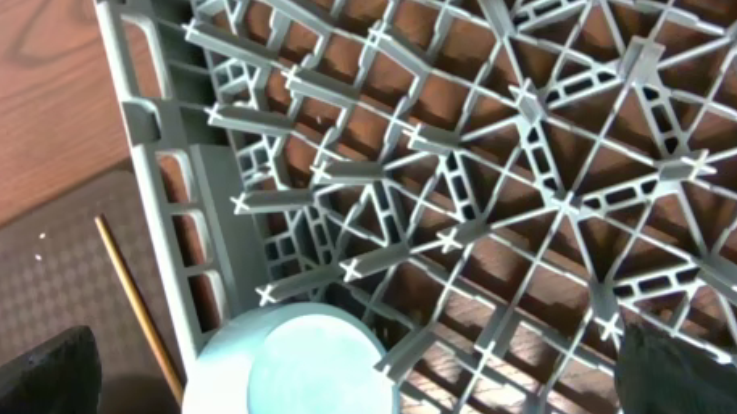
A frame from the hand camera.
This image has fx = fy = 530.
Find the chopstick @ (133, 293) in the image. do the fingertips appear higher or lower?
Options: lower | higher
lower

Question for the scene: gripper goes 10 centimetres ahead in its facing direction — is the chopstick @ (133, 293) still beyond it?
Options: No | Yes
Yes

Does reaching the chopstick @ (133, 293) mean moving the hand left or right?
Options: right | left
left

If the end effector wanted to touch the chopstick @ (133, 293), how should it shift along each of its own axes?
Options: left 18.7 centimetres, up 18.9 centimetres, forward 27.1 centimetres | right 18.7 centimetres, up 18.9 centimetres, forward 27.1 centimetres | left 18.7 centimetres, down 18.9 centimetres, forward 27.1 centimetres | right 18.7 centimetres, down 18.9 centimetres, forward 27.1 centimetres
left 18.7 centimetres, down 18.9 centimetres, forward 27.1 centimetres

